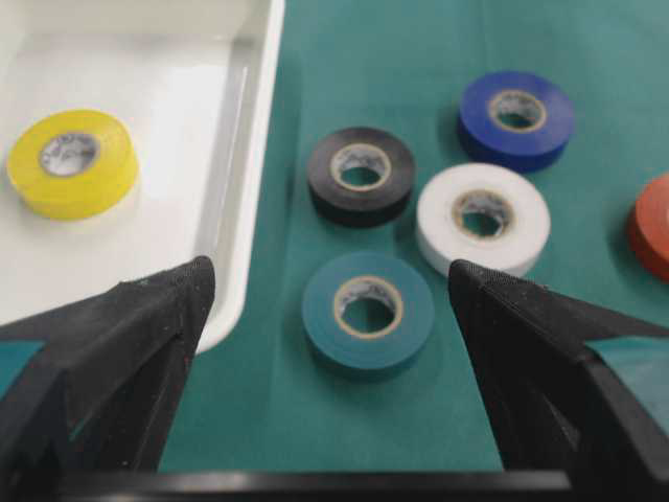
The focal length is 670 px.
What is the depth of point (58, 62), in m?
0.492
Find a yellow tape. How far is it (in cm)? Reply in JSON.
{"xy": [73, 167], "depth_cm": 43.1}
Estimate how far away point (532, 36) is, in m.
0.511
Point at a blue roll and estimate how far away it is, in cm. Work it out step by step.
Position in the image: (516, 117)
Edge pixels: (460, 106), (570, 134)
Apparent size = sqrt((570 - 460)^2 + (134 - 106)^2) = 114 px
True size ≈ 7.2 cm
Depth = focal length * true size / apparent size = 670 * 7.2 / 114 = 42.3 cm
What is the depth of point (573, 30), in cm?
51.4
